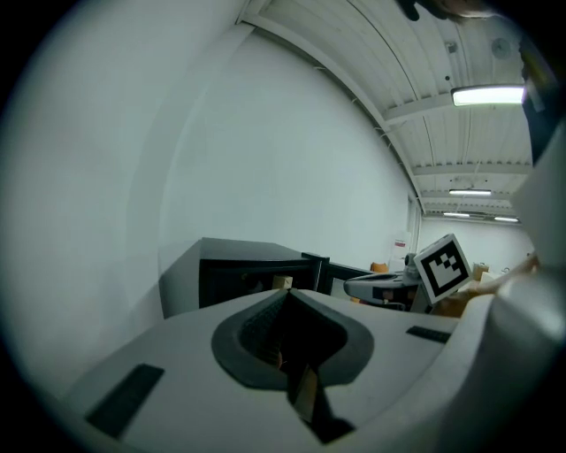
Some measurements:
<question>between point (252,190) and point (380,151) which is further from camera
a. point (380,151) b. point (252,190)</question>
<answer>a</answer>
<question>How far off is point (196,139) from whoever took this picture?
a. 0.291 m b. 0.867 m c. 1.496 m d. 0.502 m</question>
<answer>d</answer>
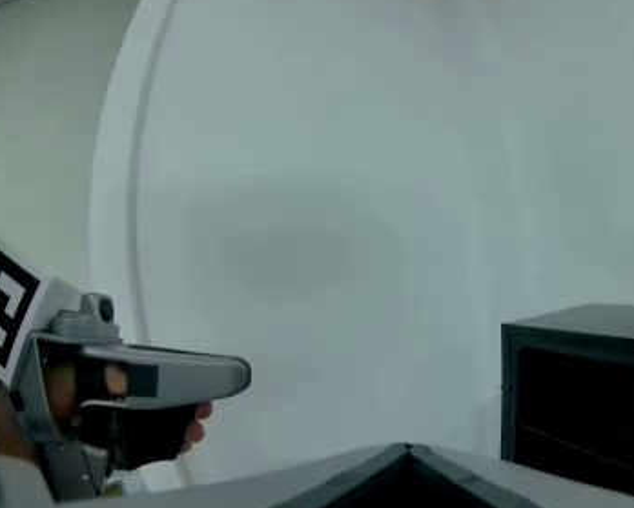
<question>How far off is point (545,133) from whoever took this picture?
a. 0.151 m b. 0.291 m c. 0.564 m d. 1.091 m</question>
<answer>c</answer>
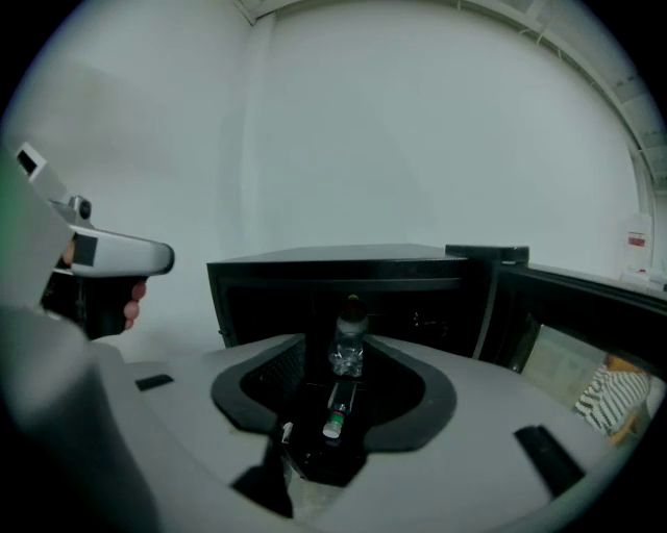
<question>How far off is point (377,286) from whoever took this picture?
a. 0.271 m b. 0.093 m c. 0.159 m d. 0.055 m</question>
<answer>c</answer>
